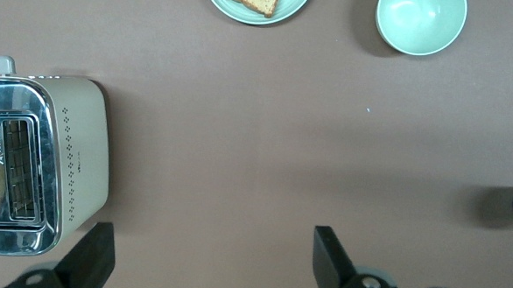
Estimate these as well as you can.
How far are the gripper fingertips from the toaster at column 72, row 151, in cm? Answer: approx. 39.7 centimeters
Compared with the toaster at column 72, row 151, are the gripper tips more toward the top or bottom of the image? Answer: bottom
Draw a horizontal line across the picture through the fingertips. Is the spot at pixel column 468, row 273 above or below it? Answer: below
